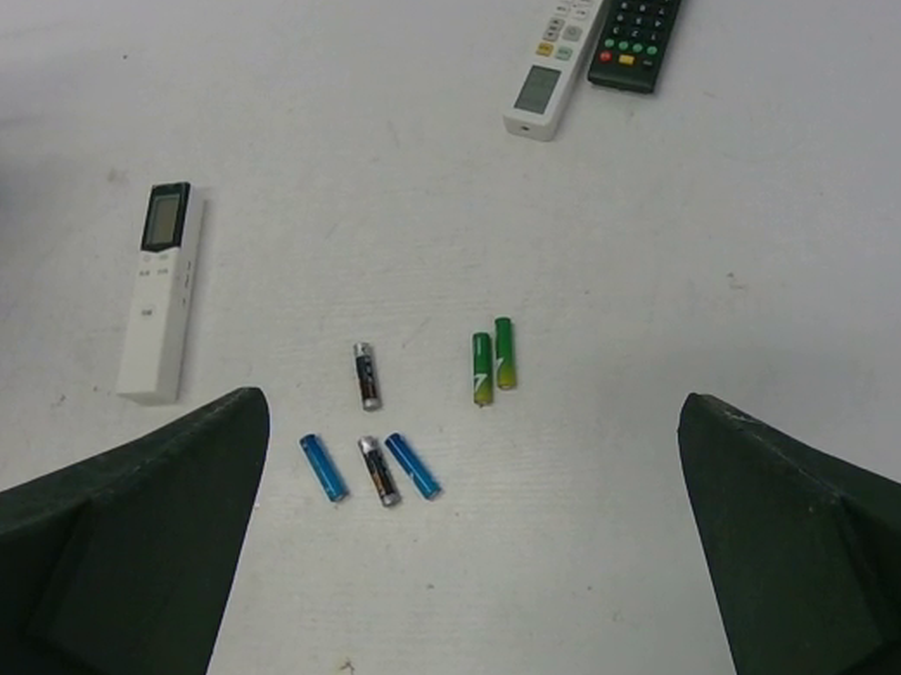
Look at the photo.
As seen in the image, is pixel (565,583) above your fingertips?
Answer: No.
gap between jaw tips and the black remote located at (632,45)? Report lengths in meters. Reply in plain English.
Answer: Right now, the black remote located at (632,45) is 0.393 m from the gripper tips.
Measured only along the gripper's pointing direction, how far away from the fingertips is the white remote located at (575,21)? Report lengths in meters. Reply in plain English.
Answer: Moving straight along its axis, the tool tip reaches the level of the white remote located at (575,21) after 0.386 m.
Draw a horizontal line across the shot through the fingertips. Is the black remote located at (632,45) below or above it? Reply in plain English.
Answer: The black remote located at (632,45) appears above the fingertips in the shot.
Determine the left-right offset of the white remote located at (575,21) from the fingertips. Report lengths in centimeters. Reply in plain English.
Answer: The lateral offset of the white remote located at (575,21) from the gripper fingertips is 6.7 cm right.
